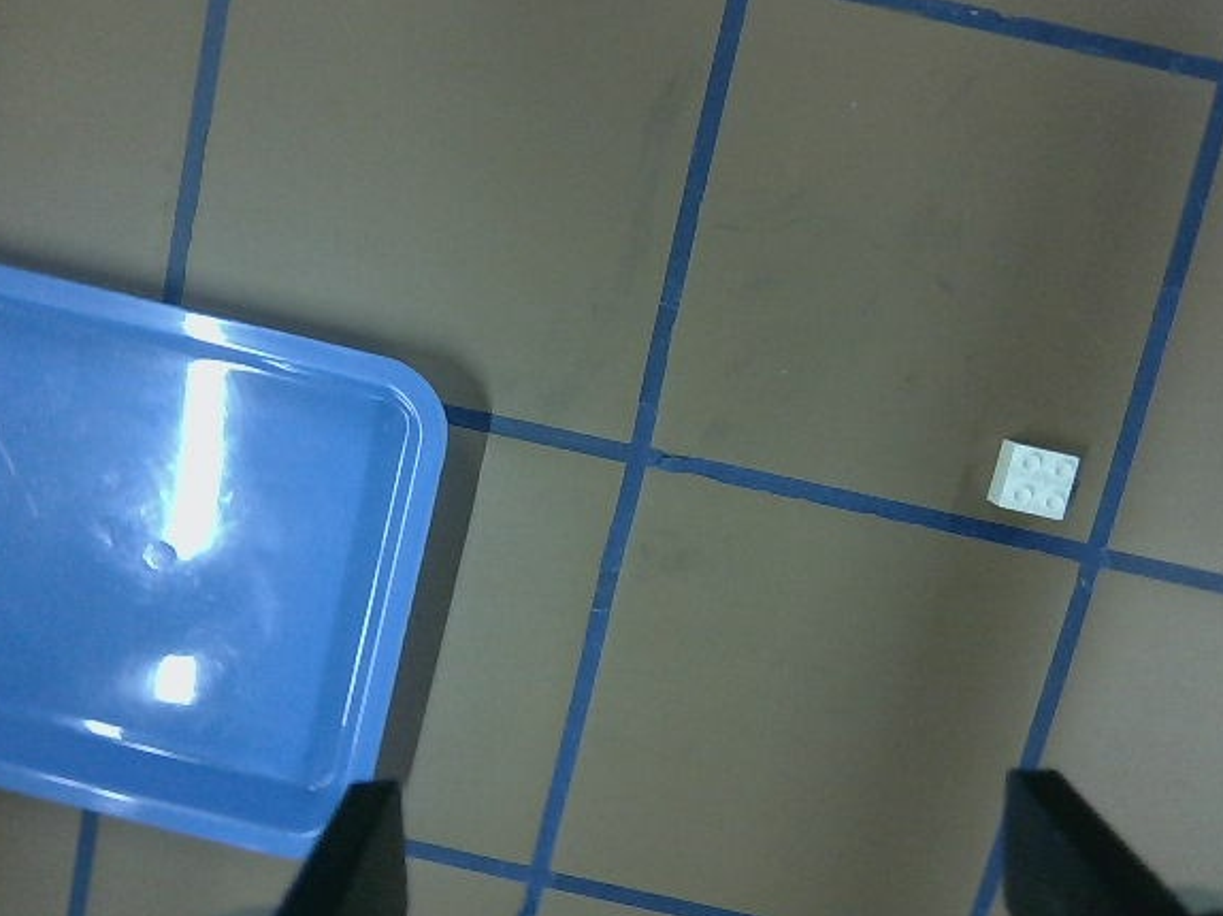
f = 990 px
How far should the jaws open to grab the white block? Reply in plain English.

The true width of the white block is 3.6 centimeters.

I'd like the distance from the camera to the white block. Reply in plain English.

From where the picture was taken, the white block is about 47.9 centimeters away.

